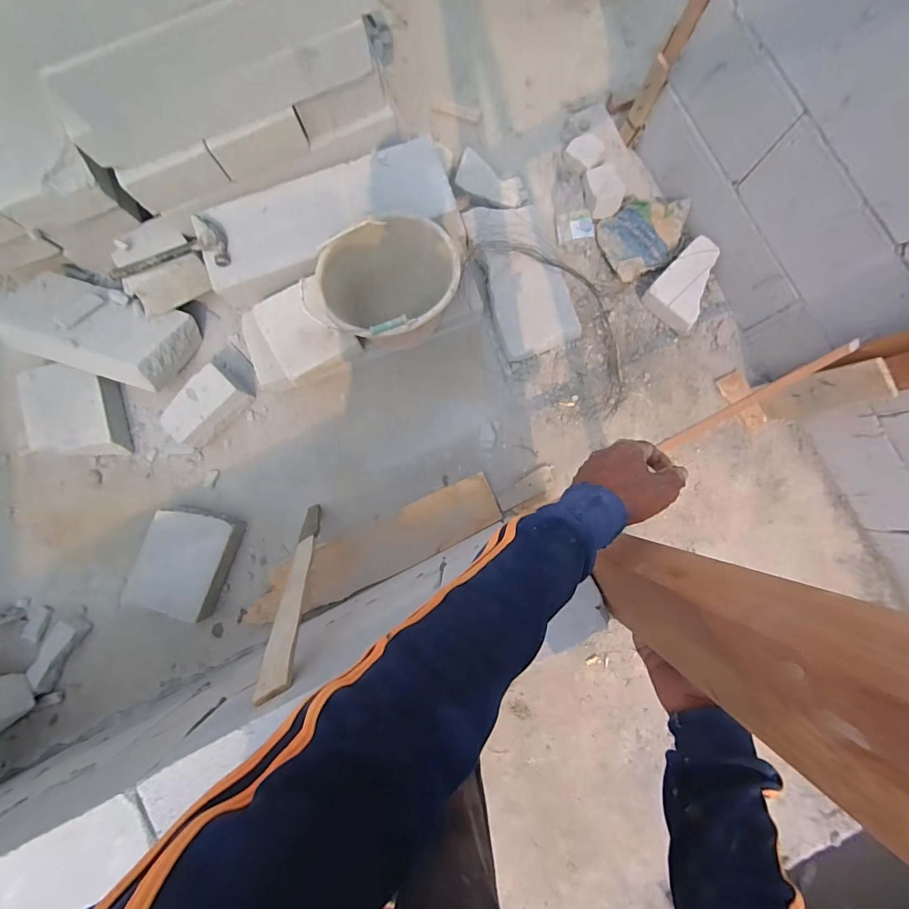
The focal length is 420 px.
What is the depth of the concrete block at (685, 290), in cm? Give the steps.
Edges: (719, 248), (657, 317)
Real size ≈ 24.5 cm
Size in the image = √((719 - 657)² + (317 - 248)²) = 93 px
Depth = focal length × real size / size in the image = 420 × 24.5 / 93 = 110.6 cm
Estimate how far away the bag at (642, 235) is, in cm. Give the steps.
Edges: (595, 234), (683, 234)
Real size ≈ 24.3 cm
Size in the image = 683 - 595 = 88 px
Depth = focal length × real size / size in the image = 420 × 24.3 / 88 = 116.0 cm
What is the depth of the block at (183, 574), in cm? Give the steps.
Edges: (204, 514), (166, 616)
Real size ≈ 28.1 cm
Size in the image = √((204 - 166)² + (616 - 514)²) = 109 px
Depth = focal length × real size / size in the image = 420 × 28.1 / 109 = 108.3 cm
